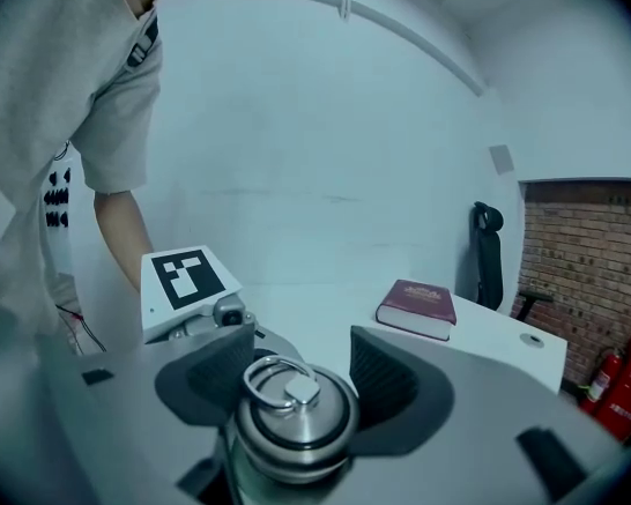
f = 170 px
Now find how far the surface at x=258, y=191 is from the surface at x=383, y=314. 18.6 inches
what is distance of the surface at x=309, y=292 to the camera 20.4 inches
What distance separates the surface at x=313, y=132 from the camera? 20.3 inches
